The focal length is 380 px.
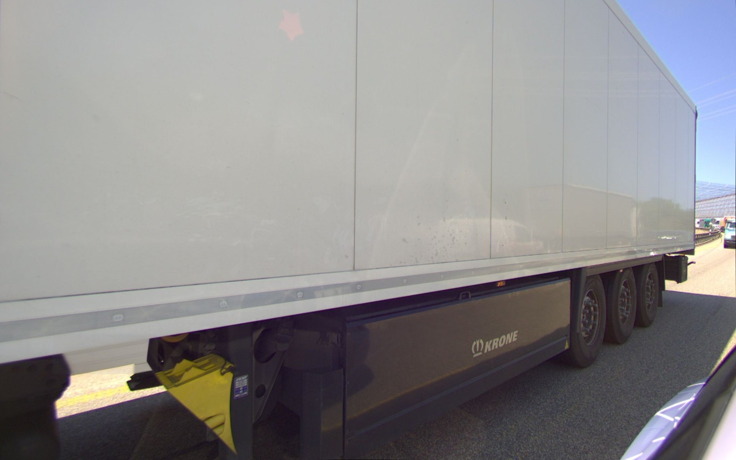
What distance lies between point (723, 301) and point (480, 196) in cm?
855

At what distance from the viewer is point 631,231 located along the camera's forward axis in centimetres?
469

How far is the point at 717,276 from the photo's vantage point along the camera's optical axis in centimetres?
1152

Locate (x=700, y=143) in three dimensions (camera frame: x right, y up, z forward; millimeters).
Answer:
(7023, 1639, 7924)

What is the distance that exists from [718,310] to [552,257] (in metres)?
6.23

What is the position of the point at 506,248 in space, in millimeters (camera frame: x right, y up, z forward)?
(1026, -161, 2731)

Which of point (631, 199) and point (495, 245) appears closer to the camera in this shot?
point (495, 245)

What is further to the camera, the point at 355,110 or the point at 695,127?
the point at 695,127

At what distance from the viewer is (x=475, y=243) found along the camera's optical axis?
2454 millimetres

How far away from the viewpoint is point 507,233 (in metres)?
2.74

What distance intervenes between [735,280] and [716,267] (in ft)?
12.9

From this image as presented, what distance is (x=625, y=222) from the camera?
14.9 feet

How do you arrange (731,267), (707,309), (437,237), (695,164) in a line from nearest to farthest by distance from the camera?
(437,237) < (707,309) < (695,164) < (731,267)

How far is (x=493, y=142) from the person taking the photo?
2.60 metres

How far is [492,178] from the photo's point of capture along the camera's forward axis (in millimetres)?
2614

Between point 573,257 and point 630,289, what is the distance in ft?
7.77

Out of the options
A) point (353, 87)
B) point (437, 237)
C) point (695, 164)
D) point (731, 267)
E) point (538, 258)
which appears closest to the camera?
point (353, 87)

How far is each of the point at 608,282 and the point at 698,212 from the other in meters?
4.98

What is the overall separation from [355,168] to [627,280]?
15.6 feet

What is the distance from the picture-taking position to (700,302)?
7677 millimetres

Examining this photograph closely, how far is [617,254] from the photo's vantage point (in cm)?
444

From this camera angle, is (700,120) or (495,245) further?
(700,120)

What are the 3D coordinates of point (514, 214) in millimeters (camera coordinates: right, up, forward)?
(1100, 78, 2770)
